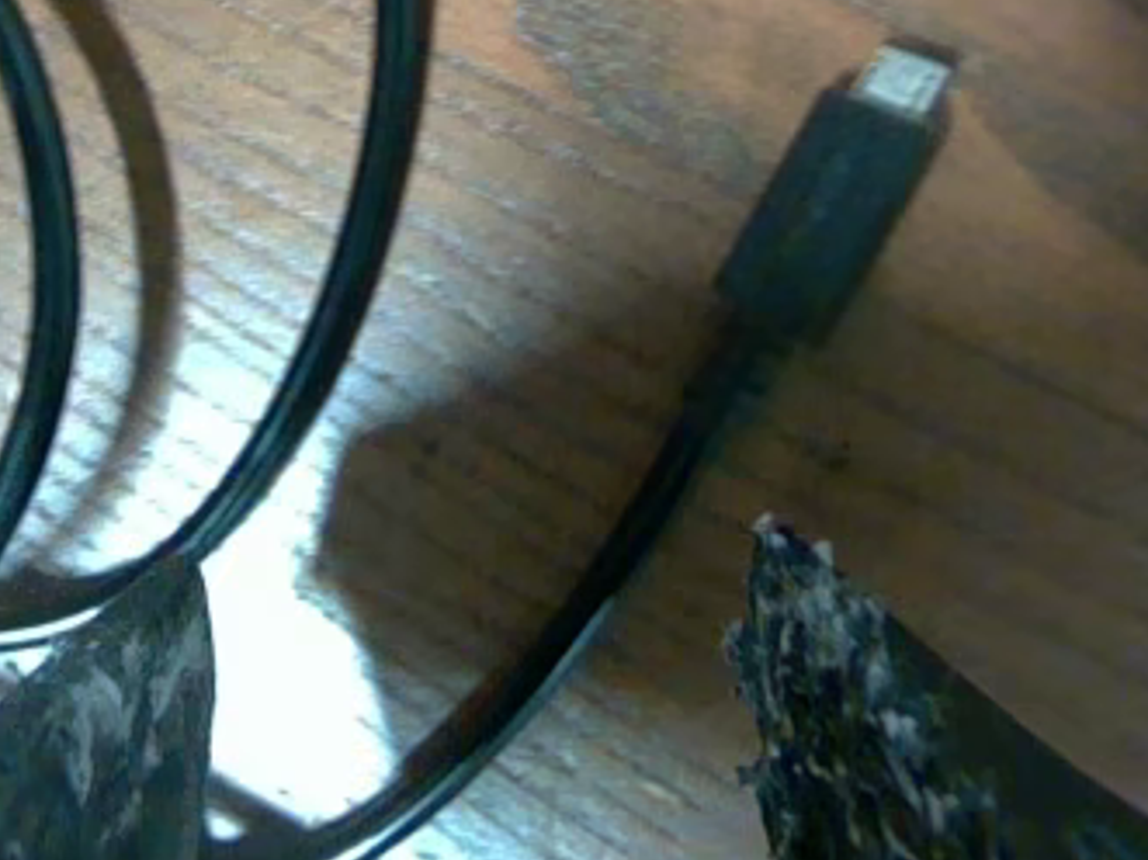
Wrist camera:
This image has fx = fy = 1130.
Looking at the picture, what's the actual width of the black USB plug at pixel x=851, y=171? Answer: ~1.1cm
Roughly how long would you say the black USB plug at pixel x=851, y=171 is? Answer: ~3.0cm
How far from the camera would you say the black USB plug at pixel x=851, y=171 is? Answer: ~9.9cm
